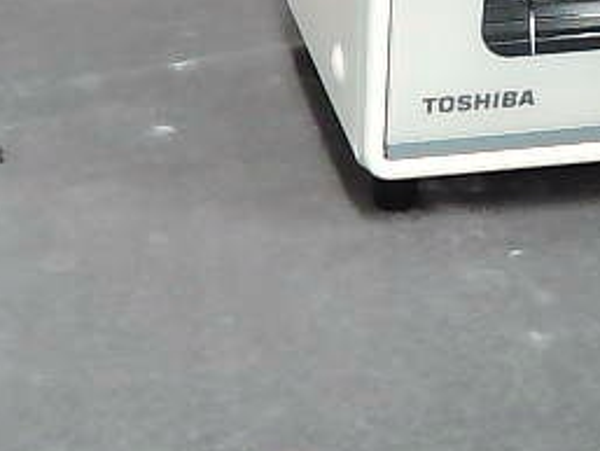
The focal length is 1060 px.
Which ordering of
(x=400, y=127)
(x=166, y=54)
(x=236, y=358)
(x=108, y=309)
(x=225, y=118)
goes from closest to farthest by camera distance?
(x=236, y=358) < (x=108, y=309) < (x=400, y=127) < (x=225, y=118) < (x=166, y=54)

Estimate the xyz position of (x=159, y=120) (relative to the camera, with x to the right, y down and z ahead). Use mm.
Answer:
(-67, -50, 504)

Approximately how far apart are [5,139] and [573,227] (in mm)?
255

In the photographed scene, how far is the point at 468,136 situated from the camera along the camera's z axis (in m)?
0.40

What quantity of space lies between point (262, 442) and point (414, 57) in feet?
0.50

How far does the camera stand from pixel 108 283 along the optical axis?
1.259 feet

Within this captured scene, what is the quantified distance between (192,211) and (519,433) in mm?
172

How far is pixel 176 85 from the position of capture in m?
0.54

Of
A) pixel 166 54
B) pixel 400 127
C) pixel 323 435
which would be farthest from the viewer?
pixel 166 54

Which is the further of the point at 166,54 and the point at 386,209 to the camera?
the point at 166,54

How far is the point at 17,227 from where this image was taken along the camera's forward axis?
16.51 inches

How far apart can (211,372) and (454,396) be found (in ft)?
0.25

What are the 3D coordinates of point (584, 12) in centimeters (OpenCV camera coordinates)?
(9.9, -7.4, 38.5)

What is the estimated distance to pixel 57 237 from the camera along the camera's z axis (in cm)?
41.2

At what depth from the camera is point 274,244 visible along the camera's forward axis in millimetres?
408

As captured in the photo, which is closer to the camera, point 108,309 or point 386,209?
point 108,309

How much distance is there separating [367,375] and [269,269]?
70 millimetres

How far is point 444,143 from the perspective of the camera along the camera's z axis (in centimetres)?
40.1

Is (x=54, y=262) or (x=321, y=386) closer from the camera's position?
(x=321, y=386)

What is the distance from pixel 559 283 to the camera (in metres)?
0.38

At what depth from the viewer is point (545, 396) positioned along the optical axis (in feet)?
1.08

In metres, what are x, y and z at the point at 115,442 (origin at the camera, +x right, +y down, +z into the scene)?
(-0.055, 0.065, 0.309)

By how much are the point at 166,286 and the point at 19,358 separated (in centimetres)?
6.2
